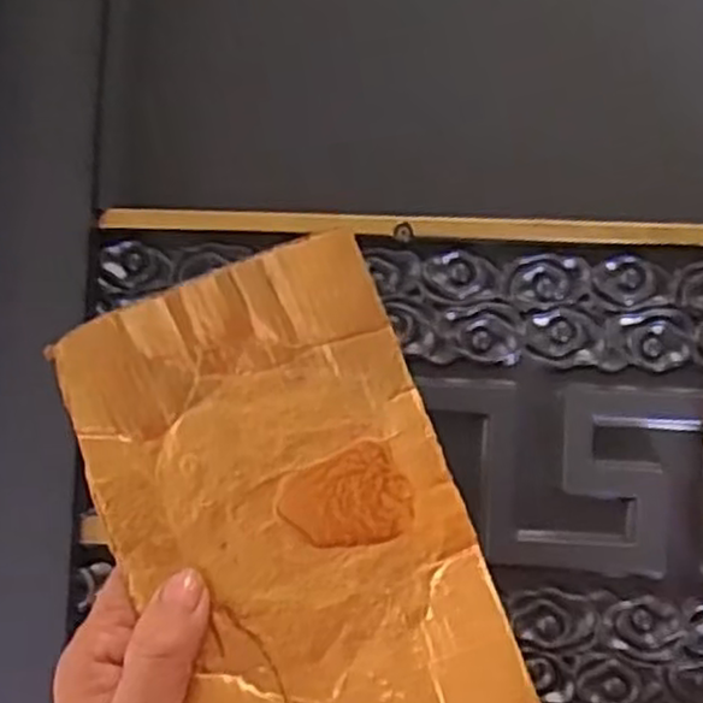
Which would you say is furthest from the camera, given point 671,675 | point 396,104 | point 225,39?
point 396,104

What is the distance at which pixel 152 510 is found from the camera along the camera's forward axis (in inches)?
11.26

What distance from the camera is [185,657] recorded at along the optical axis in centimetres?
26.4

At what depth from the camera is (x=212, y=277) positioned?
0.284m

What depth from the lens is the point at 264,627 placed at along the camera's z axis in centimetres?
28.1

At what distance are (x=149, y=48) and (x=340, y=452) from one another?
0.309 meters

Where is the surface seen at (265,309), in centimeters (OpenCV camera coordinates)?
(-2.8, -1.3, 28.7)

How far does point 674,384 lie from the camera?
17.69 inches

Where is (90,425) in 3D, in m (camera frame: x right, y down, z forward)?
(-0.087, 0.025, 0.287)

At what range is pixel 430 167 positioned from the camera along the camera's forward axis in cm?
57.5

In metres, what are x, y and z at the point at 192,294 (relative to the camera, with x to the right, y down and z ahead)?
(-0.052, -0.018, 0.284)

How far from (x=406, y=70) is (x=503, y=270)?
185 mm

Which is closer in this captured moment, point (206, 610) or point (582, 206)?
point (206, 610)

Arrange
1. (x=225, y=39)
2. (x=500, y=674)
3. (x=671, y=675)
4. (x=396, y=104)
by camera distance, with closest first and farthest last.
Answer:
1. (x=500, y=674)
2. (x=671, y=675)
3. (x=225, y=39)
4. (x=396, y=104)

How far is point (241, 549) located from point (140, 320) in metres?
0.082

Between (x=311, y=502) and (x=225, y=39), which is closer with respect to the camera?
(x=311, y=502)

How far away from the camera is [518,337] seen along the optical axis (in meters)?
0.455

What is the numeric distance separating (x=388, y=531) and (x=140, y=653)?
0.285 ft

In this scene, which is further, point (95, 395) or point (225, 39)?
point (225, 39)

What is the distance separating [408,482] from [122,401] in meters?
0.099

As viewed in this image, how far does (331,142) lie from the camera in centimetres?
55.3

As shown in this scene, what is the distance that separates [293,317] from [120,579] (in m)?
0.104

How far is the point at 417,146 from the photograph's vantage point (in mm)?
576
